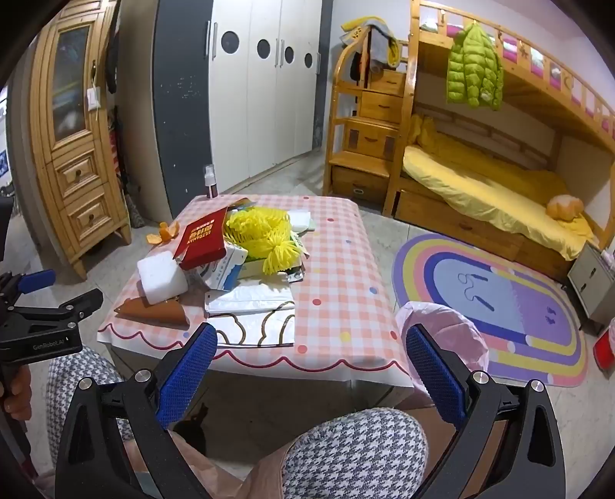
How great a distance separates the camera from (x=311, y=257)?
0.423 meters

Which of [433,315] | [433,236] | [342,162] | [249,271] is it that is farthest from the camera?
[342,162]

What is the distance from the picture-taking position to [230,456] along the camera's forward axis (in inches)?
17.51

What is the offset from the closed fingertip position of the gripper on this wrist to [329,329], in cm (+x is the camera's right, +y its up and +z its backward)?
(2.3, -5.4, -17.6)

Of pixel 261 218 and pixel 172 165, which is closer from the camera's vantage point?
pixel 261 218

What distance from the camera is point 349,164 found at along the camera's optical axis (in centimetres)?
144.7

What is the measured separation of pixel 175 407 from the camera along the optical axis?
63 millimetres

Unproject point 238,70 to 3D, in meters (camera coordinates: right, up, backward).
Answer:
(-0.472, 1.253, -1.133)

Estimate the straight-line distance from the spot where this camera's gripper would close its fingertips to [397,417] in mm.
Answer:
168

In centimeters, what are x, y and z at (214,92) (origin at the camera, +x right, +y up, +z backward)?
(-57.6, 101.1, -106.7)

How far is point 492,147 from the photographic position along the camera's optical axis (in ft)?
6.061

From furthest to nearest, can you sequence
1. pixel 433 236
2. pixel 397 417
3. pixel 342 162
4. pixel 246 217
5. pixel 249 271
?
pixel 342 162, pixel 433 236, pixel 249 271, pixel 246 217, pixel 397 417

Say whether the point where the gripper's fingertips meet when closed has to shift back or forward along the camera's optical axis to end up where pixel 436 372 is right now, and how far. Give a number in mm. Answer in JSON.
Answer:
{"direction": "back", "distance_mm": 54}

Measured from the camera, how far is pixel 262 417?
54.8 cm

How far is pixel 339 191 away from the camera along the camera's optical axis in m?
1.653

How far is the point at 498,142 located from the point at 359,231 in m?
2.667

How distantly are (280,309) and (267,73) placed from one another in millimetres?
1853

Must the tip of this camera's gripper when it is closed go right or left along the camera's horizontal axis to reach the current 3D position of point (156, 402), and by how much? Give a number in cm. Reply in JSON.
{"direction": "left", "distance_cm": 5.1}

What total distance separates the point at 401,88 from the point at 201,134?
1834 mm

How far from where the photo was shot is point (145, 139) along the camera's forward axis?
0.907 m

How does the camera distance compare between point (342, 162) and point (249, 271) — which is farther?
point (342, 162)

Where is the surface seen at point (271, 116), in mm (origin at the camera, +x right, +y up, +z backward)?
(-322, 1181, -1659)

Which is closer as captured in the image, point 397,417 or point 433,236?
point 397,417

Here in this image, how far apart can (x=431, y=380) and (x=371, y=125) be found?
5.841 feet

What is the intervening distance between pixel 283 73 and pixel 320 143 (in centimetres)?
121.3

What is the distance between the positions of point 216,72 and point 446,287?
68.03 inches

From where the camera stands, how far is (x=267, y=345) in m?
0.275
